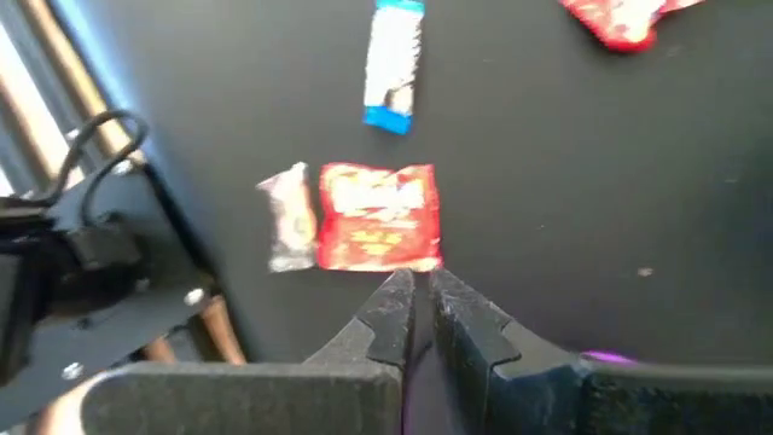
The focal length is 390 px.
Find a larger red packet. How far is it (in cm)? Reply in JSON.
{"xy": [379, 236], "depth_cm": 27.3}
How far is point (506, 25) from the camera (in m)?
0.273
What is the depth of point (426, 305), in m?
0.105
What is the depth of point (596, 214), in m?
0.266
